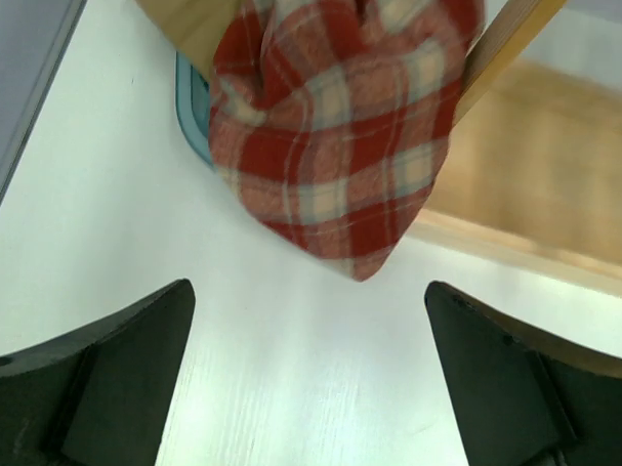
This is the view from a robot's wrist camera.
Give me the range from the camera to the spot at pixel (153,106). 44.1 centimetres
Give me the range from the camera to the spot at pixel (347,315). 40.6 centimetres
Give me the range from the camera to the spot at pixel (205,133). 35.3 centimetres
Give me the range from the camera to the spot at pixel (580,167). 49.2 centimetres
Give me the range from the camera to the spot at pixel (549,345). 8.4 centimetres
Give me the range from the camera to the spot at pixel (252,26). 35.2 centimetres
